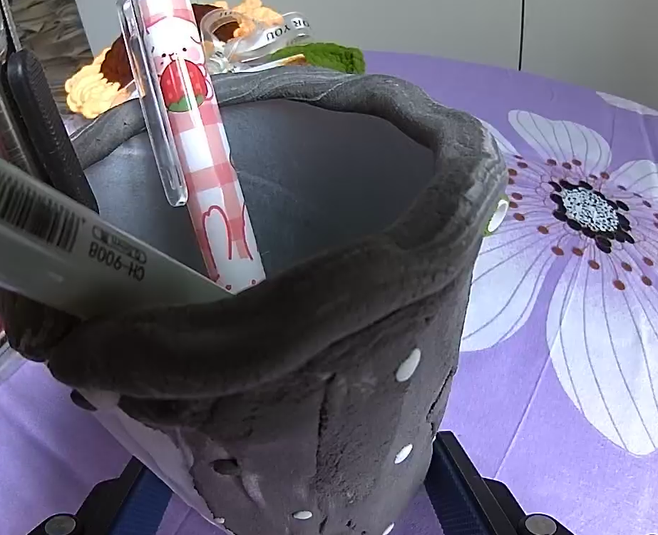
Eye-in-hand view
Q1. Would the green marker at (34, 224) be farther from the viewpoint than the pink checked pen at (192, 142)? Reply YES or NO.
A1. NO

Q2. Of the grey plush pen holder at (306, 349) and the surface at (249, 262), which is a longer way from the camera?
A2. the surface at (249, 262)

Q3. distance camera the surface at (122, 135)
Answer in meters.
A3. 0.073 m

Q4. I'd like the distance from the camera to the surface at (396, 125). Answer in meters.
A4. 0.070 m

Q5. Of the two, the surface at (217, 75) and the surface at (274, 41), which one is farther back?
A5. the surface at (274, 41)

